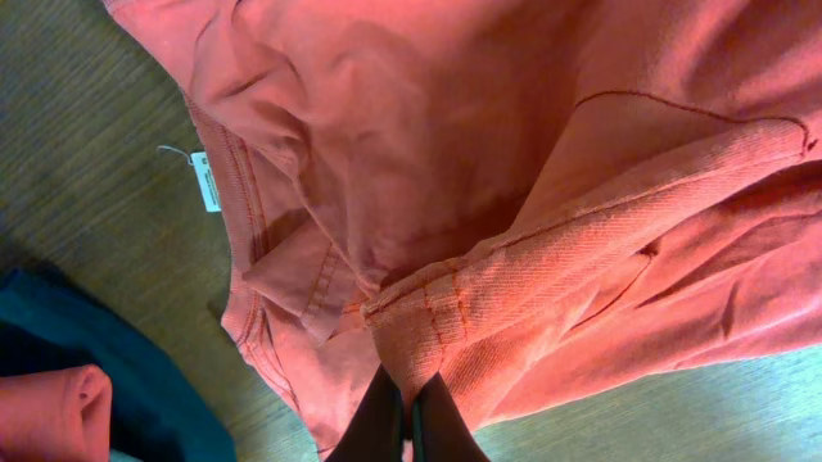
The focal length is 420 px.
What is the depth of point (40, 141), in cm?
21.6
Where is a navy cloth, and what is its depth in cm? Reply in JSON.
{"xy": [61, 333], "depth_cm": 21.4}
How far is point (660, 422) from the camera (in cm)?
26.8
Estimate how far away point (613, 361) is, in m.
0.235
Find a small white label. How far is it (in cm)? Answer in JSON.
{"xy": [198, 155], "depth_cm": 21.4}
